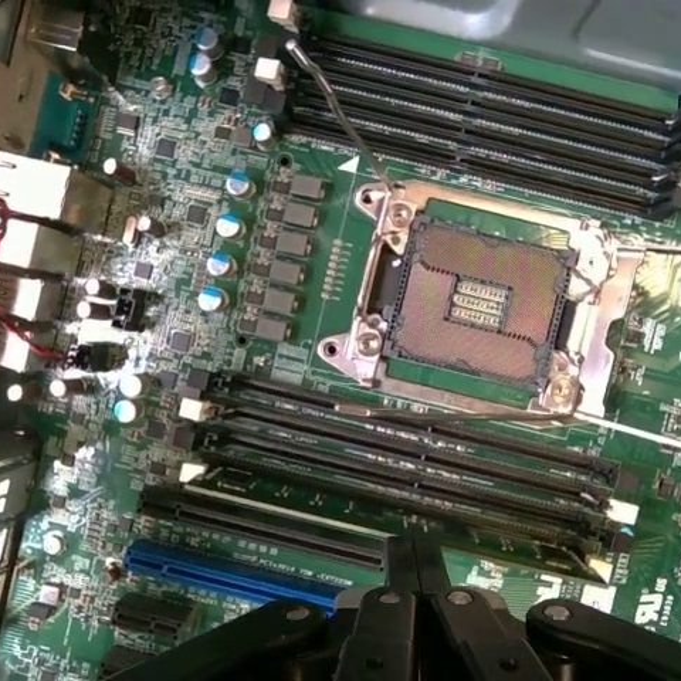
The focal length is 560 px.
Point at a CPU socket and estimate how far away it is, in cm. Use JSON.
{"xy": [518, 312], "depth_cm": 19.9}
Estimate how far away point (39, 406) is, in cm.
20.3
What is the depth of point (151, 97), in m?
0.201
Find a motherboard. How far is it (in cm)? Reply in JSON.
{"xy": [528, 348], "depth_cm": 19.9}
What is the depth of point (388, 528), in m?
0.181
